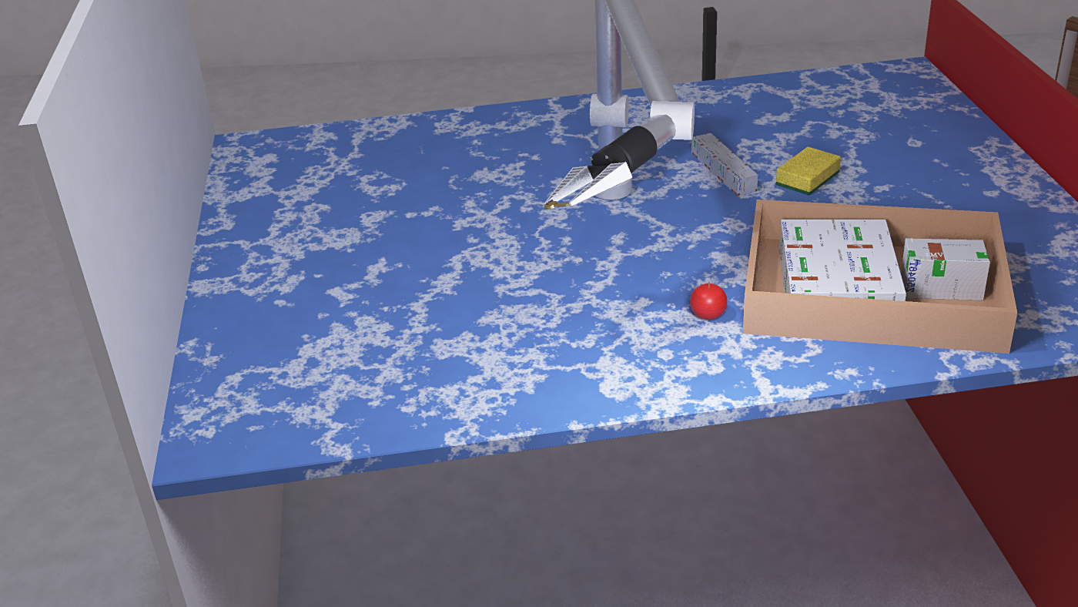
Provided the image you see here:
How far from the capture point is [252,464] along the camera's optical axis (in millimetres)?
1744

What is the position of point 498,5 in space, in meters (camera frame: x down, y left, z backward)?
(-1.237, 0.168, -5.097)

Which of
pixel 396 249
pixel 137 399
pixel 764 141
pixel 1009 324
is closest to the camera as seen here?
pixel 137 399

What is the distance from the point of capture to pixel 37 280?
3.91m

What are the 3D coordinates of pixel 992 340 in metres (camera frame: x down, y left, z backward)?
(0.055, -0.686, -1.853)

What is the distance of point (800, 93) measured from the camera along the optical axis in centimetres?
266.2

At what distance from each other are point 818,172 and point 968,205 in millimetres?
275

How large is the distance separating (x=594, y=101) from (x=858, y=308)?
0.65 meters

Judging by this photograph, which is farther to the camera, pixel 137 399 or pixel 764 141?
pixel 764 141

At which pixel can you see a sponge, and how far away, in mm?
(808, 170), 2301 mm

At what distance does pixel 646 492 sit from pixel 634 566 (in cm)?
24.2

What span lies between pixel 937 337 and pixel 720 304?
33.3 centimetres

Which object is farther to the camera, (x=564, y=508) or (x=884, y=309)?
(x=564, y=508)

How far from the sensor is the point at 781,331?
1923mm

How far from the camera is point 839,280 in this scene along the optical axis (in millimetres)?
1936

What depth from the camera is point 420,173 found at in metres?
2.45

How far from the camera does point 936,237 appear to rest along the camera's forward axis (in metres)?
2.10

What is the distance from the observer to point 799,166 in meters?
2.31
